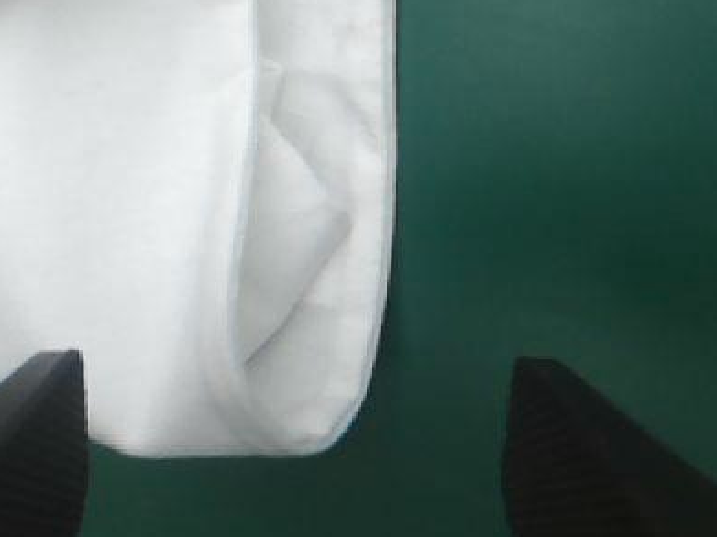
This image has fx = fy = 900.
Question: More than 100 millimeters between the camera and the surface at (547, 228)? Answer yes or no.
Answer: yes

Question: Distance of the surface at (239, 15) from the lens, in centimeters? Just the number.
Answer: 16.6

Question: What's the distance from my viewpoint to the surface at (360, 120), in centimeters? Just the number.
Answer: 17.4

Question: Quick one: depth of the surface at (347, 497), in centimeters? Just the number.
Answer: 19.8

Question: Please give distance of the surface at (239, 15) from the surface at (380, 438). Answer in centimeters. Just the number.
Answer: 9.0

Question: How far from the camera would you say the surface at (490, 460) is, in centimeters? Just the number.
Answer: 18.4

